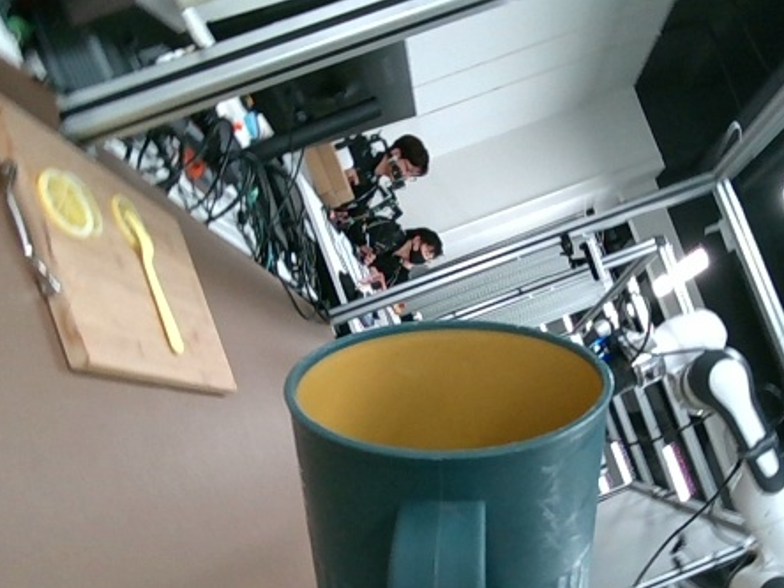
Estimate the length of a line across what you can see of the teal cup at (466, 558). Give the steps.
Physical span ≈ 6.4 cm
Edges: (318, 582), (592, 538)
Span in the image = sqrt((592 - 318)^2 + (582 - 538)^2) = 278 px
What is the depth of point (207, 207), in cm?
107.9
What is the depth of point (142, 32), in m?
0.75
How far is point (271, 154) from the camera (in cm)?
133.2
